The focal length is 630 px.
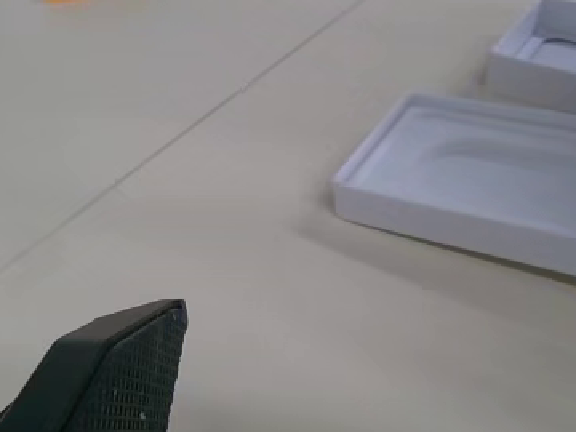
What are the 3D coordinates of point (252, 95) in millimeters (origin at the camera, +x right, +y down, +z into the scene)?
(-20, -68, 370)

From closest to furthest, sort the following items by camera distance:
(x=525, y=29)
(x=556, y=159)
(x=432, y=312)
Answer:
(x=432, y=312) → (x=556, y=159) → (x=525, y=29)

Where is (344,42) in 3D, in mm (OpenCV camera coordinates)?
(37, -111, 415)

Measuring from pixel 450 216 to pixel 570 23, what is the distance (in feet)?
0.68

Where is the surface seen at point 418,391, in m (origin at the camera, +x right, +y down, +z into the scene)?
(0.045, 0.060, 0.210)

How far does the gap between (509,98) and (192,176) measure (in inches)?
7.17

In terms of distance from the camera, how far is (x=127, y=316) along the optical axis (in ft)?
0.30

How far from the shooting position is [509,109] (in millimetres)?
321

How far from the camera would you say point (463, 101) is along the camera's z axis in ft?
1.07

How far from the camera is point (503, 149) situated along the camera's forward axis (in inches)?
12.16

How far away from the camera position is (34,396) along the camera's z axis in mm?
69

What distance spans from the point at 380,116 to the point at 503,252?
121 mm

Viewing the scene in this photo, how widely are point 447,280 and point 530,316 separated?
3.5 centimetres

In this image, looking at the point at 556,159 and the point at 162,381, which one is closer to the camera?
the point at 162,381

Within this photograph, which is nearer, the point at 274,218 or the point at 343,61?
the point at 274,218

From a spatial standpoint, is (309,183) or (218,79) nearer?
(309,183)

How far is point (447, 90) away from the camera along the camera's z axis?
361 mm

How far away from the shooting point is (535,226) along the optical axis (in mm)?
240

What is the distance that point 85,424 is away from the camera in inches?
2.63

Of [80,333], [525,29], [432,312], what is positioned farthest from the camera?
[525,29]

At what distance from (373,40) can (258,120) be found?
0.375 feet

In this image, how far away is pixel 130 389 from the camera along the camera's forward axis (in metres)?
0.08

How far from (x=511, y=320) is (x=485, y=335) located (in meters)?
0.01
